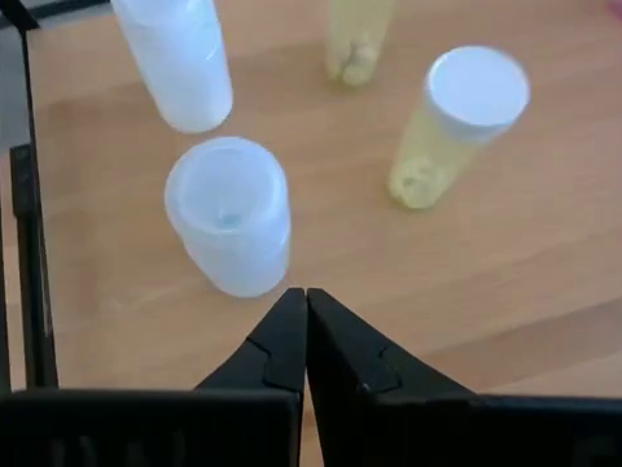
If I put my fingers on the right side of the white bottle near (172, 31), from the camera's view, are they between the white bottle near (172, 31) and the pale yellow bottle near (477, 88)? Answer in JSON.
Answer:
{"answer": "yes"}
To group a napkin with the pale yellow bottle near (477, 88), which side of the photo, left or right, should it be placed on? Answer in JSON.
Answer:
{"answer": "right"}
